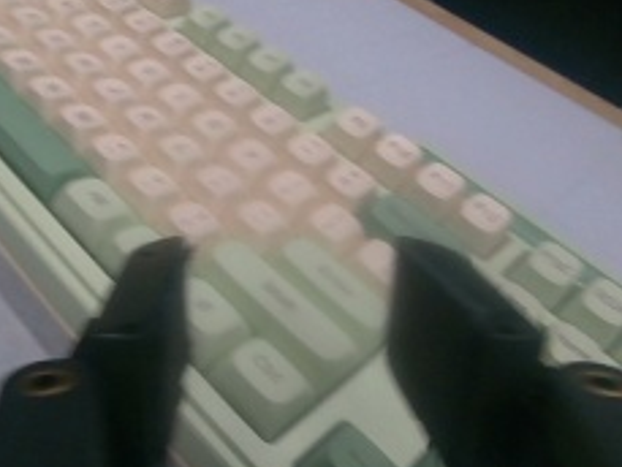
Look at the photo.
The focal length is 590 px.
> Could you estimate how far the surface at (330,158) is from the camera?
20.7 centimetres.
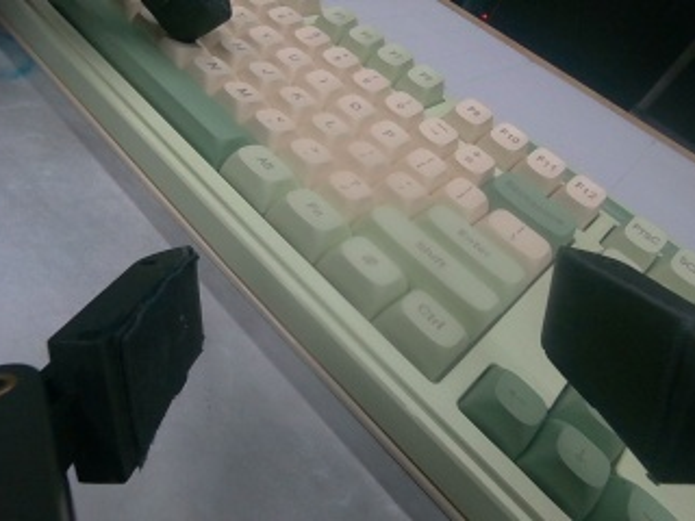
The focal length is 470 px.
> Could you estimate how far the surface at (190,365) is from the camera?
8.8 centimetres.
